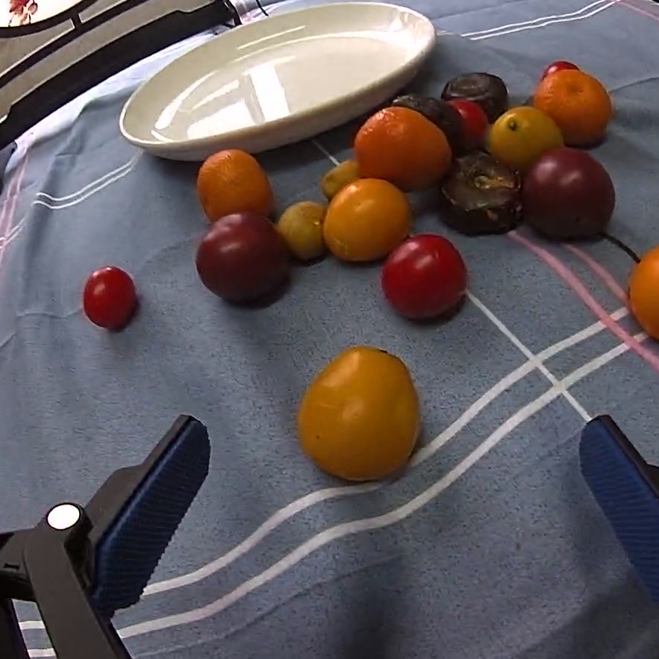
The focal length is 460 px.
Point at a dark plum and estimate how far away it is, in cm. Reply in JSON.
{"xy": [241, 257], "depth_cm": 17.9}
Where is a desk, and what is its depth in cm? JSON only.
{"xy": [251, 587], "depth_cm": 11.7}
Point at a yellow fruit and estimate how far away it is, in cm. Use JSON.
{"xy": [359, 412], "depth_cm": 12.5}
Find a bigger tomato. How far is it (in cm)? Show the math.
Pixel: (424, 275)
Edges: (394, 311), (456, 249)
Size in pixels = √((456 − 394)² + (311 − 249)²) = 88 px
True size ≈ 3.2 cm
Distance from the camera = focal length × true size / size in pixels = 460 × 3.2 / 88 = 16.7 cm
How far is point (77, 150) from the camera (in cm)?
35.1
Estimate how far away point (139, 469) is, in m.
0.079
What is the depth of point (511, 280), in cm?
18.4
